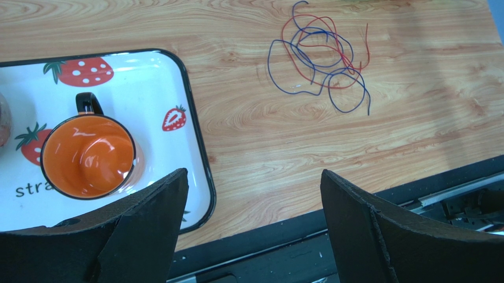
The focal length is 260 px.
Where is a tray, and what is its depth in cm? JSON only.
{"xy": [151, 76], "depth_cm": 37.4}
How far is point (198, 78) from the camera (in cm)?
39.9
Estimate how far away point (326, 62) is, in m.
0.470
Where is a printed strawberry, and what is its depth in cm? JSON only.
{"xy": [29, 146], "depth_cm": 32.0}
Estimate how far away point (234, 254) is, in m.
0.370
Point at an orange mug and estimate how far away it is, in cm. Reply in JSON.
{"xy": [89, 156], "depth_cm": 32.7}
